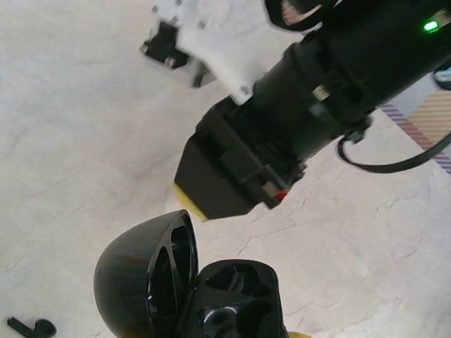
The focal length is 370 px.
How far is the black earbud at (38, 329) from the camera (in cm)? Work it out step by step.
Real size ≈ 3.0 cm
Edges: (11, 328), (56, 330)
Size in the image = √((56 - 11)² + (330 - 328)²) = 45 px
Depth = focal length · real size / size in the image = 370 · 3.0 / 45 = 24.7 cm
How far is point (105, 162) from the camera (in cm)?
35.6
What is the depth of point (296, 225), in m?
0.408
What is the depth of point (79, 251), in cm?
30.0
